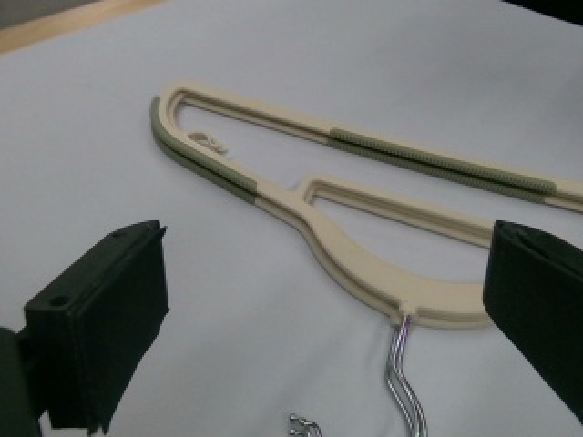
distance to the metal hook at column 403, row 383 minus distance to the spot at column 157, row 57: -17.1cm
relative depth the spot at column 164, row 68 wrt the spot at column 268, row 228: 10.7cm
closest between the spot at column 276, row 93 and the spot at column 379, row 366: the spot at column 379, row 366
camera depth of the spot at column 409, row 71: 35.8cm
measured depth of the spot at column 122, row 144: 27.8cm
